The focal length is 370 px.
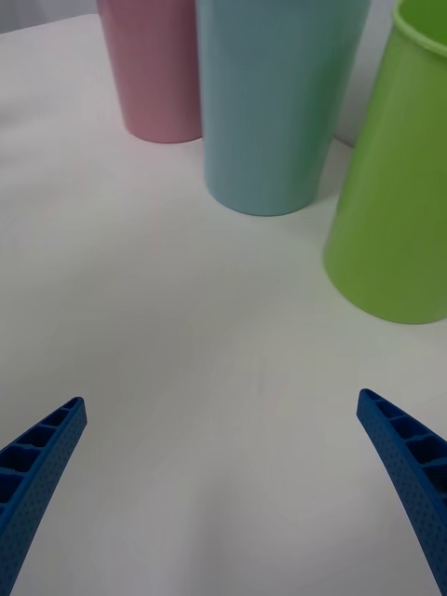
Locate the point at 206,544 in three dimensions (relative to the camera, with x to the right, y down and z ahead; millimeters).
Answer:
(-9, 167, 249)

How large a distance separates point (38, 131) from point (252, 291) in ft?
1.396

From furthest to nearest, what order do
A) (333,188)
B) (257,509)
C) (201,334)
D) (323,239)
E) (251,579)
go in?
1. (333,188)
2. (323,239)
3. (201,334)
4. (257,509)
5. (251,579)

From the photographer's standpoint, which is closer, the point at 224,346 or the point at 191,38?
the point at 224,346

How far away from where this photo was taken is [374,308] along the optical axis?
1.157 ft

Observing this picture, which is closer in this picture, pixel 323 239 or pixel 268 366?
pixel 268 366

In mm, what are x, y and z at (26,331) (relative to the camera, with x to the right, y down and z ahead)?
(-182, 29, 343)

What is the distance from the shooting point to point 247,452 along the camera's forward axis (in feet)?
0.932

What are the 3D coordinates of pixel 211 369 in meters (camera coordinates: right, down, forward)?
(-0.007, 0.061, 0.325)

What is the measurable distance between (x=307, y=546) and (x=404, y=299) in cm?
21.5

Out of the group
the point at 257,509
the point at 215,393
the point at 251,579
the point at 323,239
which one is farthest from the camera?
the point at 323,239

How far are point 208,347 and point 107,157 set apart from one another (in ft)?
1.080

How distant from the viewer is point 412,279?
0.308 m

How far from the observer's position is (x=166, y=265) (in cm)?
39.3

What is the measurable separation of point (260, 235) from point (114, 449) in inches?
10.59

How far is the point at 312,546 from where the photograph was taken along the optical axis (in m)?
0.248

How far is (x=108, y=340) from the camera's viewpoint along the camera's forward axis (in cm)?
34.0

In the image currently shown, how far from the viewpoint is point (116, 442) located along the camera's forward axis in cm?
28.7

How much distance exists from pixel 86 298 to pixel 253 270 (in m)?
0.174

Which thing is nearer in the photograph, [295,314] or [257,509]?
[257,509]

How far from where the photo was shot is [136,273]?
387mm

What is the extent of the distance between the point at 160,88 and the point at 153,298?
10.99 inches

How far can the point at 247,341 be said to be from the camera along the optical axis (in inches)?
13.42
